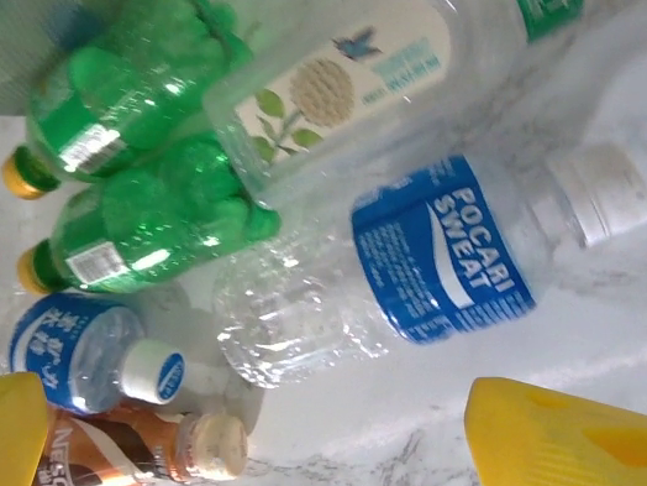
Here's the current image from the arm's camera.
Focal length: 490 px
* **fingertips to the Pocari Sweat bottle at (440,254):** 9.2 centimeters
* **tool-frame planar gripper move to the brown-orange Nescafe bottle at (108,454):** 8.2 centimeters left; 15.8 centimeters down
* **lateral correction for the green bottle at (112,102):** 6.7 centimeters left
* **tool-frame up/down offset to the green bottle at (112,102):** 2.6 centimeters up
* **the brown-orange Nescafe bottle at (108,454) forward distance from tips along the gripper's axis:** 11.5 centimeters
